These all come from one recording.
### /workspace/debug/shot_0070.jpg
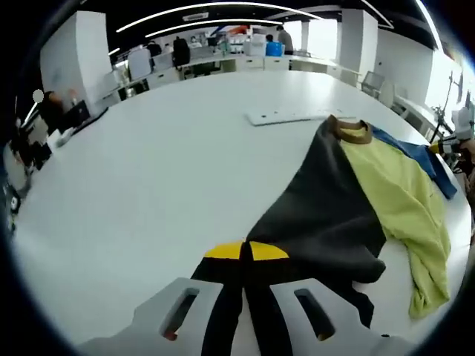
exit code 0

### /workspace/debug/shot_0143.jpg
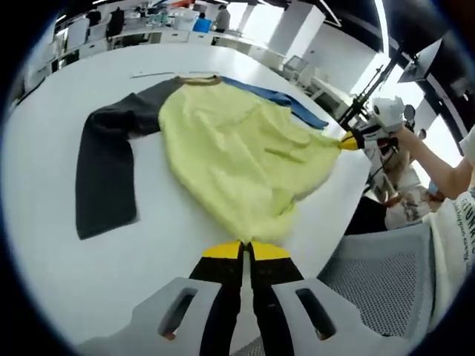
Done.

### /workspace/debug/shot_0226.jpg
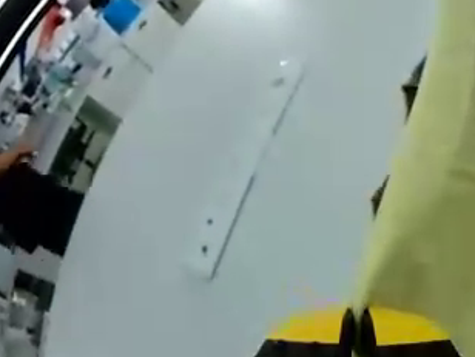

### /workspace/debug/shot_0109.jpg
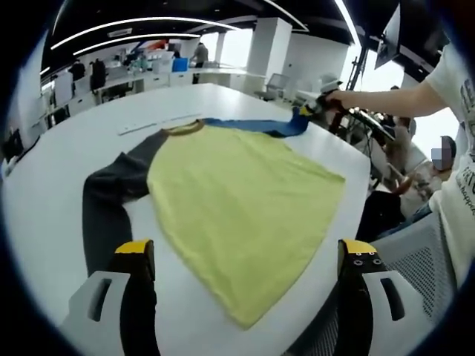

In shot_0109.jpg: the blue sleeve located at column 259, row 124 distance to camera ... 0.499 metres
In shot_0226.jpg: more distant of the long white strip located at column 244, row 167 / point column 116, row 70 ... Point column 116, row 70
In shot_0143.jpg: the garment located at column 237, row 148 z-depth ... 0.222 metres
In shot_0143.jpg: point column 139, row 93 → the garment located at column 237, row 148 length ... 0.254 metres
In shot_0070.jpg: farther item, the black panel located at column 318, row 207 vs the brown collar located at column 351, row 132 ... The brown collar
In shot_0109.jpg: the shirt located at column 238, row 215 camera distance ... 0.225 metres
